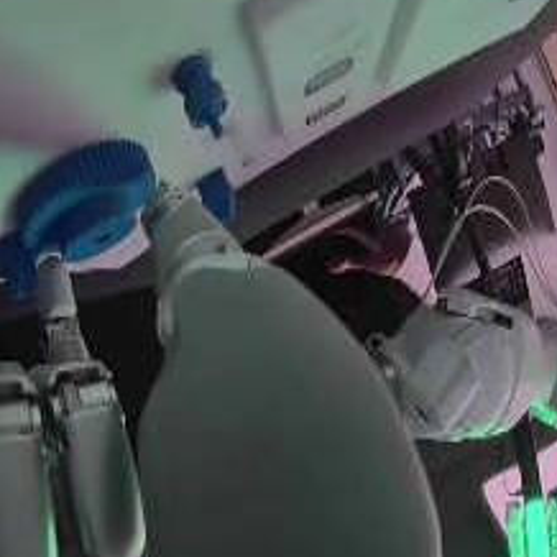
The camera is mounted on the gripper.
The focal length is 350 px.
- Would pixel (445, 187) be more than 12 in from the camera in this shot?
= yes
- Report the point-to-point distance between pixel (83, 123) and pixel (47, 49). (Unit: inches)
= 1.4
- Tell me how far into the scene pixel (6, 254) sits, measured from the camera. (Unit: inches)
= 4.5
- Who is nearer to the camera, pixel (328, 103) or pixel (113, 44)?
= pixel (113, 44)
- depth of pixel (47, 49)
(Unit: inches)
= 2.4
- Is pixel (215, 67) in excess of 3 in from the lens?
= yes
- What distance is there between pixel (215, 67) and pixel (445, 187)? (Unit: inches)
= 29.9
